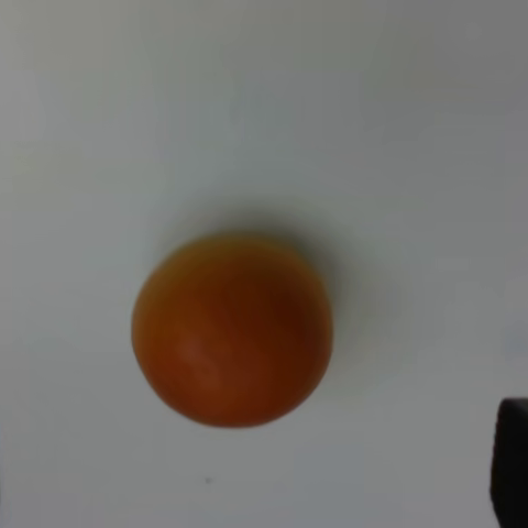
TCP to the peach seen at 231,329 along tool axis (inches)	2.7
